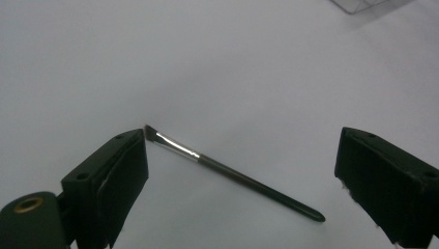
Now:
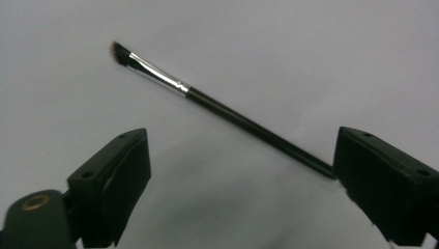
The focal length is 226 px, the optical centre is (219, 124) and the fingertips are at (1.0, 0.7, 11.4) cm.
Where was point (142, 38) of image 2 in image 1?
[165, 119]
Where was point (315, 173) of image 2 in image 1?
[305, 218]
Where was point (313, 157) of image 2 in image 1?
[302, 204]
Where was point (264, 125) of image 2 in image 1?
[260, 181]
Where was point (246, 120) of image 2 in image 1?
[245, 177]
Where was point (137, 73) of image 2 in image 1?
[161, 146]
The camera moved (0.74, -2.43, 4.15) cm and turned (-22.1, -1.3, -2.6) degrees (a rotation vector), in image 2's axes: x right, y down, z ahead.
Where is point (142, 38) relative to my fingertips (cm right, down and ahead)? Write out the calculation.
Match in image 1: (165, 119)
Lens distortion: small
Corrected for the turn = (165, 119) rotated by (22.1, 1.3, 2.6) degrees = (168, 24)
Shift in x = 168 - 142 = 26 px
Pixels from centre = 168 - 219 = -51 px
Depth = (focal length × move right - pixels from centre × move ahead) / shift = (226 × 0.74 - (-51) × 4.15) / 26 = (167.24 - (-211.65)) / 26 = 378.89 / 26 = 14.6 cm
Right of the camera = (x - centre x) × depth / focal length = (142 - 219) × 14.6 / 226 = -5.0 cm
Down from the camera = (y - centre y) × depth / focal length = (38 - 124) × 14.6 / 226 = -5.6 cm
From the fingertips = (right, down, depth) - fingertips = (-5.0, -5.6, 14.6) - (1.0, 0.7, 11.4) = (-6.0, -6.3, 3.2) cm
Between the fingers? no
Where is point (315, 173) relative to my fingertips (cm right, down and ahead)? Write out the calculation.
Match in image 1: (305, 218)
Lens distortion: small
Corrected for the turn = (305, 218) rotated by (22.1, 1.3, 2.6) degrees = (302, 130)
Shift in y = 130 - 173 = -43 px
Pixels from centre = 130 - 124 = 6 px
Depth = (focal length × move down - pixels from centre × move ahead) / shift = (226 × (-2.43) - 6 × 4.15) / (-43) = (-549.18 - 24.9) / (-43) = -574.08 / (-43) = 13.4 cm
Right of the camera = (x - centre x) × depth / focal length = (315 - 219) × 13.4 / 226 = 5.7 cm
Down from the camera = (y - centre y) × depth / focal length = (173 - 124) × 13.4 / 226 = 2.9 cm
From the fingertips = (right, down, depth) - fingertips = (5.7, 2.9, 13.4) - (1.0, 0.7, 11.4) = (4.7, 2.2, 2.0) cm
Between the fingers? no
